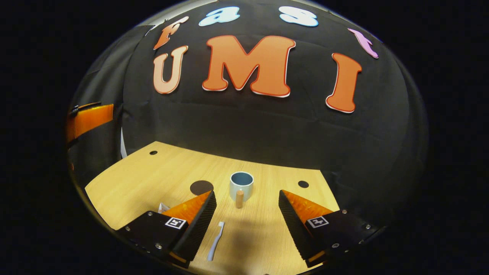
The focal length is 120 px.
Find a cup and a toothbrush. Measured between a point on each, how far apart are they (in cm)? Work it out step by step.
Cup: at (242, 180), depth ≈ 39.8 cm
Toothbrush: at (221, 222), depth ≈ 25.9 cm
Difference across the image ≈ 11.5 cm
Depth difference = 39.8 − 25.9 = 13.9 cm
Total distance = √(difference across the image² + depth difference²) = √(11.5² + 13.9²) = 18.0 cm
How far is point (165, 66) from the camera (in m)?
0.436
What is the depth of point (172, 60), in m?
0.416
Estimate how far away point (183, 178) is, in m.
0.429
